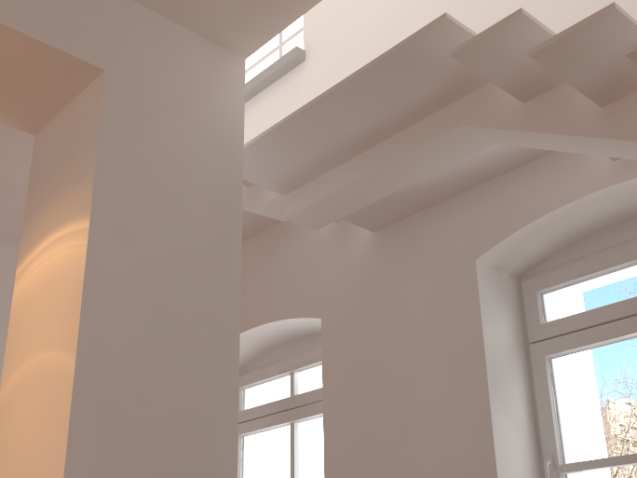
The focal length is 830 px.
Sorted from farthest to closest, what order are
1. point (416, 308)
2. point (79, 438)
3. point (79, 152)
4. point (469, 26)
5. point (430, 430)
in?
point (469, 26) > point (416, 308) > point (430, 430) > point (79, 152) > point (79, 438)

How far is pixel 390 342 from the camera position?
171 inches

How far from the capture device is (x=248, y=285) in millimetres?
5455

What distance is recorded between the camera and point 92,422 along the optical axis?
271 cm

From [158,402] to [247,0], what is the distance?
1713 millimetres

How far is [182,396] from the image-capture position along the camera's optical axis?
9.83 feet

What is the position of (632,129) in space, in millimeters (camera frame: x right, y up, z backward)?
(1065, 368, -2884)

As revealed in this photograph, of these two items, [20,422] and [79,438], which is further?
[20,422]

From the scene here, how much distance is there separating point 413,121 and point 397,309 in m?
1.14

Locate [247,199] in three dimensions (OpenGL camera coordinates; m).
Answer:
(-0.39, 0.21, -4.53)

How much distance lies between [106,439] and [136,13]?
70.3 inches

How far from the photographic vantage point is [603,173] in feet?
12.2

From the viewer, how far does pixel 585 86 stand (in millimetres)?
2879

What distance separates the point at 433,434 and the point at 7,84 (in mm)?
2486

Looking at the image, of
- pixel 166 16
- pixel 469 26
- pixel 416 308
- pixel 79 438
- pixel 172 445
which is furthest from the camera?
pixel 469 26

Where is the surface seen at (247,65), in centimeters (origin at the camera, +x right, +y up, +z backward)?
(-63, 152, -729)

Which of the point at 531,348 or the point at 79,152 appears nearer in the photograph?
the point at 79,152

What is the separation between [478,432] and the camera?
3.79 meters

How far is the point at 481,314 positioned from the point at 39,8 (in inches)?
93.5

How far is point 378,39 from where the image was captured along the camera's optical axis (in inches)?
203

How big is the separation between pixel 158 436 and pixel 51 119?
4.98 feet

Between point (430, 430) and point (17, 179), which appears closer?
point (430, 430)

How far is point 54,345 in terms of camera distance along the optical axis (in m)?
2.90
